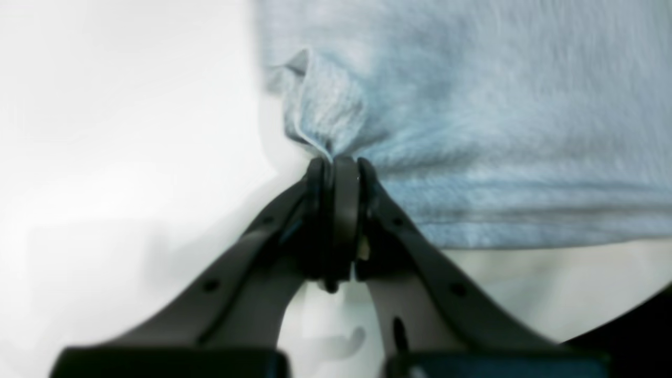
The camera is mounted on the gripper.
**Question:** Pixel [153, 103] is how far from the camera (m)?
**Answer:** 0.114 m.

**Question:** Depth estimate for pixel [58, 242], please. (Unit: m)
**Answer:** 0.114 m.

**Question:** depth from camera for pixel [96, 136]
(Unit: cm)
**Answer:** 11.1 cm.

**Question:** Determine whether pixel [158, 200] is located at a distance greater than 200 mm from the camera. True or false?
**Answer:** False.

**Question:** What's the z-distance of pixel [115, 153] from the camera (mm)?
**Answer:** 113 mm.

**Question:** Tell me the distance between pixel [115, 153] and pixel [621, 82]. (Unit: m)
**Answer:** 0.251 m.

